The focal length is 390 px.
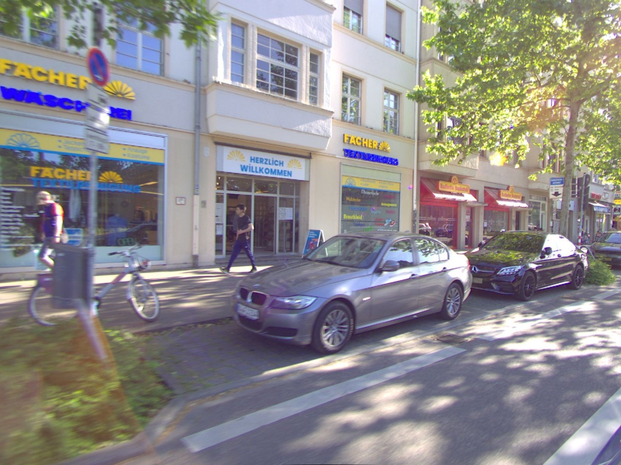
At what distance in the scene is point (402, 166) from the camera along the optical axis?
16.4 m

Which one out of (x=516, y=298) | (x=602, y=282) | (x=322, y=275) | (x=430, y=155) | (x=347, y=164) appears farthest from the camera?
(x=430, y=155)

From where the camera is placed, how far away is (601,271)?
10947mm

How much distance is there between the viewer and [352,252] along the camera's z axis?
6.90 metres

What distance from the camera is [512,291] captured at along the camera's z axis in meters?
7.91

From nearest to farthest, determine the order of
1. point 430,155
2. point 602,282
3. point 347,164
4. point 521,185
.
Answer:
point 602,282 → point 347,164 → point 430,155 → point 521,185

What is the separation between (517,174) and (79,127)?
2264 centimetres

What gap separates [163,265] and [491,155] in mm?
16673

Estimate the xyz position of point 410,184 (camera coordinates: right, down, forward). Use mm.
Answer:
(4441, -2046, 16796)

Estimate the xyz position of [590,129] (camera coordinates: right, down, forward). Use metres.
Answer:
(10.27, -3.65, 13.60)

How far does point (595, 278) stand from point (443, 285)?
302 inches

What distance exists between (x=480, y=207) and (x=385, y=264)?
57.4 ft

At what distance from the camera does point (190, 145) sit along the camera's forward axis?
35.9ft

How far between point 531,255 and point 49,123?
1104cm

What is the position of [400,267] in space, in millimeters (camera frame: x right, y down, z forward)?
(1297, 485, 5455)

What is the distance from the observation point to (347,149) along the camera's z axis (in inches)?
568

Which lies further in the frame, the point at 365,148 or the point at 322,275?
the point at 365,148

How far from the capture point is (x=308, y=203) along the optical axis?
13535 millimetres

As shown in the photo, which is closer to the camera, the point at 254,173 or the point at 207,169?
the point at 207,169

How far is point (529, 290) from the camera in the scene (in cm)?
818

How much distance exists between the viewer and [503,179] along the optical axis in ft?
71.4

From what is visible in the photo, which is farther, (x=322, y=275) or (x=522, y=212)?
(x=522, y=212)

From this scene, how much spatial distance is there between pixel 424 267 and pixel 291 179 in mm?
8923
